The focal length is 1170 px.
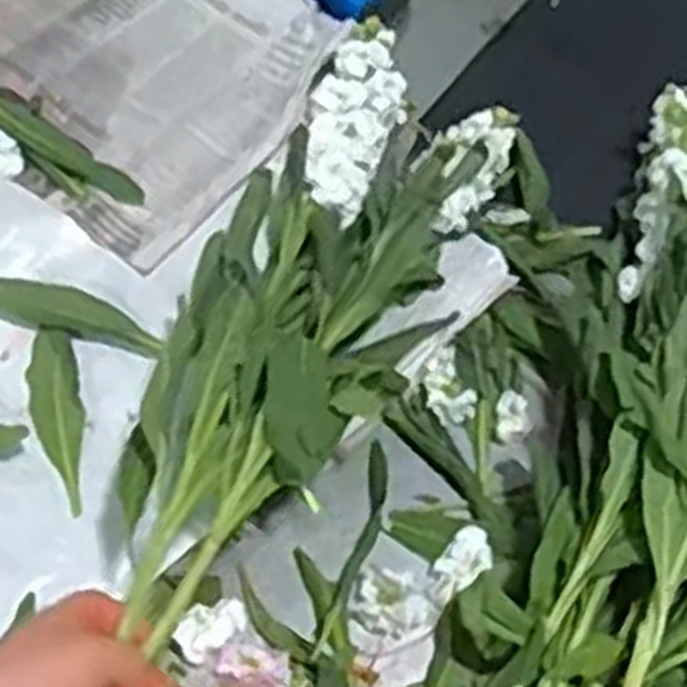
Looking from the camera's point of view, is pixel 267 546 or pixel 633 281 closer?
pixel 267 546

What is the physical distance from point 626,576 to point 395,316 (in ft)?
0.796

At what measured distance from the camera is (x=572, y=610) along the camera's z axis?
0.602m

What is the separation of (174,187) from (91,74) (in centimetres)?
13.8

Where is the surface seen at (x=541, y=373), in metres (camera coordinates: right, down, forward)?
(0.130, 0.020, 0.765)

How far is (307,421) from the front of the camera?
2.120ft

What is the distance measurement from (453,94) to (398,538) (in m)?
0.374

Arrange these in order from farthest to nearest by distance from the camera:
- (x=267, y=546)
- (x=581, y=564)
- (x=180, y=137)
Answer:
(x=180, y=137) → (x=267, y=546) → (x=581, y=564)

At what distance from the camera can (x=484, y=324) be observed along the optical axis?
0.763 m

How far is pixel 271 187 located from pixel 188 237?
0.215 ft

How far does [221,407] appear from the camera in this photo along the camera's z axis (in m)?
0.654

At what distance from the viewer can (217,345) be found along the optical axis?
2.218ft

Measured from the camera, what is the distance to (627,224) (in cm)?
80.7

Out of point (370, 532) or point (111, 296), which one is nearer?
point (370, 532)

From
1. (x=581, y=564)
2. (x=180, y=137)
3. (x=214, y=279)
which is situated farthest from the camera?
(x=180, y=137)

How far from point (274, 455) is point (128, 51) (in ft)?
1.339

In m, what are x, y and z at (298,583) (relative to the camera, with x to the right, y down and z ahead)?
(-0.026, 0.140, 0.675)

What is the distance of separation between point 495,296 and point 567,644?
0.255 m

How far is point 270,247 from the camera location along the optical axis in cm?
76.7

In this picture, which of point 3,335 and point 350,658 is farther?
point 3,335

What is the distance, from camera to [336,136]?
0.825 m

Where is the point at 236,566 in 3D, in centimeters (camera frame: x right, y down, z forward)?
(-6.2, 12.9, 67.2)

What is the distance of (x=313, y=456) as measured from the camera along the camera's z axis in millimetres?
644
